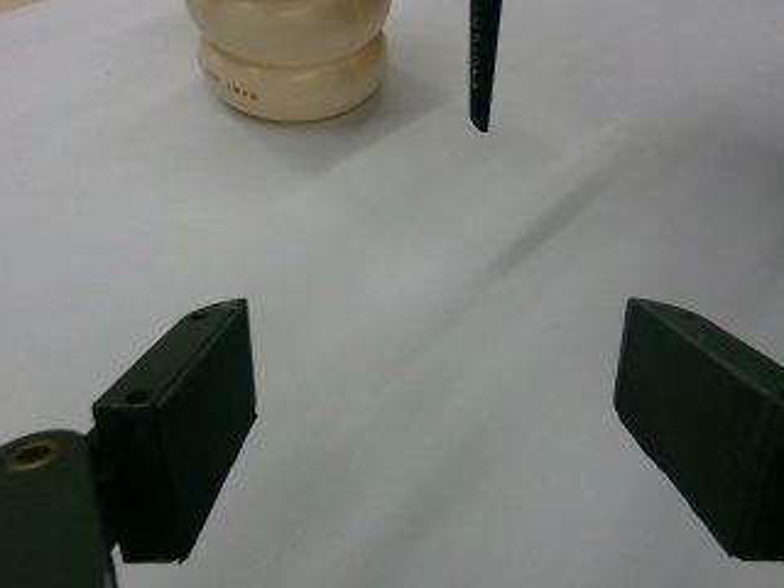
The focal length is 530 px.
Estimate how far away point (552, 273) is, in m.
0.240
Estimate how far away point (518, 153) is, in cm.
28.9
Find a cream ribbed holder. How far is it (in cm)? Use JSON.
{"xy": [292, 52], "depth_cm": 24.9}
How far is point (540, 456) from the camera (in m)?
0.188
